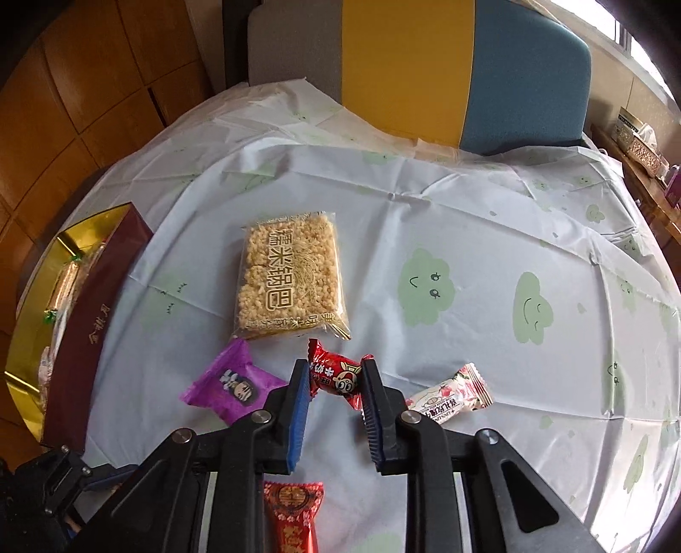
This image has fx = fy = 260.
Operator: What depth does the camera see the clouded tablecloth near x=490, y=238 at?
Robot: about 0.207 m
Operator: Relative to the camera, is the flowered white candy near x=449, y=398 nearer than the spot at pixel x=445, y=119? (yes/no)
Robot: yes
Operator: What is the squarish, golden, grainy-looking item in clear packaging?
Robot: It is a packaged rice cracker.
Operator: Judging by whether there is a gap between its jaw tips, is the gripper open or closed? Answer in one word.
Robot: Open
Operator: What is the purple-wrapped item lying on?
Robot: A white cloud-print tablecloth
